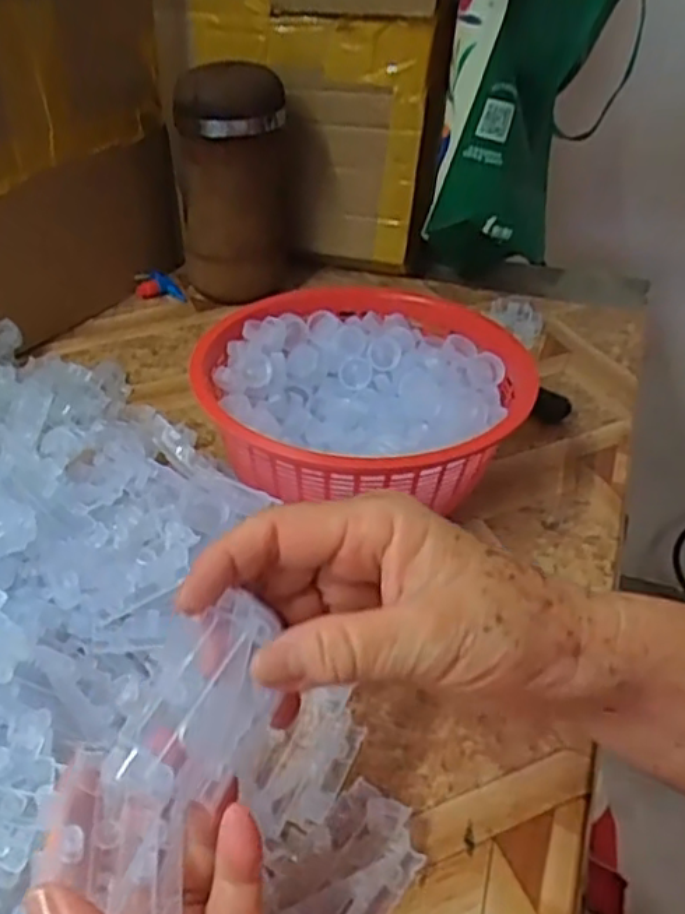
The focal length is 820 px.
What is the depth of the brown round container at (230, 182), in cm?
66.6
